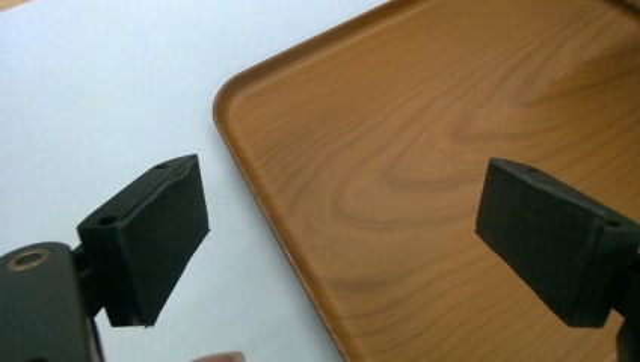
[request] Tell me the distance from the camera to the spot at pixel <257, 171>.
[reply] approx. 21.2 centimeters
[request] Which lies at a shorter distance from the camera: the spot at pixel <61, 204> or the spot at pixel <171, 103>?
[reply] the spot at pixel <61, 204>
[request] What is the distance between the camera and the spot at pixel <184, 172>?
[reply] approx. 8.9 centimeters
